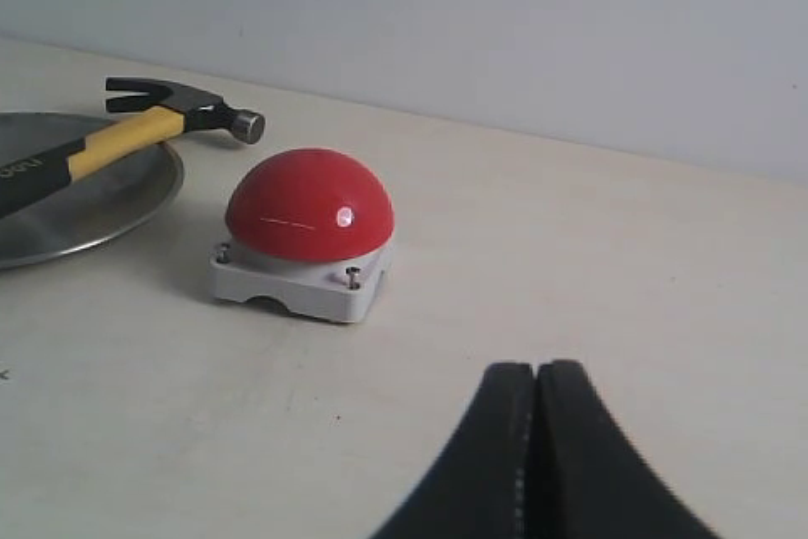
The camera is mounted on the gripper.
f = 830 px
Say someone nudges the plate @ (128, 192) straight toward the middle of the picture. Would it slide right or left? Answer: right
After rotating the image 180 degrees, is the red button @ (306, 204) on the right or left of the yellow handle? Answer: left
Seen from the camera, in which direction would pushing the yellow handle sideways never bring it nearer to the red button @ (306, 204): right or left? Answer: left
